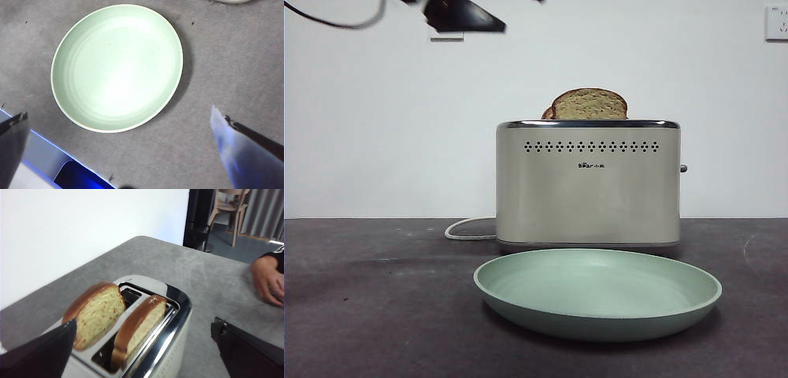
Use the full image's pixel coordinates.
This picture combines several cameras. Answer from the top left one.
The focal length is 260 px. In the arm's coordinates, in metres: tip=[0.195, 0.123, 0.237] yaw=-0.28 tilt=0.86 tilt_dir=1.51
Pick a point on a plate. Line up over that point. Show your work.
Plate: at (117, 68)
Going straight down, the gripper lands at: (166, 167)
Gap right in the picture ≈ -0.063 m
Gap up in the picture ≈ 0.138 m
Picture right, in the arm's axes = (cos(yaw), sin(yaw)) = (cos(-0.28), sin(-0.28)) = (0.961, -0.276)
Picture up, in the arm's axes = (-sin(yaw), cos(yaw)) = (0.276, 0.961)
Move = gap right × picture right + gap up × picture up = -0.063 × (0.961, -0.276) + 0.138 × (0.276, 0.961) = (-0.022, 0.150) m
Target = tip + move = (0.195, 0.123) + (-0.022, 0.150) = (0.173, 0.273) m
Length of the move = √((-0.022)² + 0.150²) = 0.152 m
Lined up to begin with (within 0.02 m)? 0.152 ≥ 0.02, so no
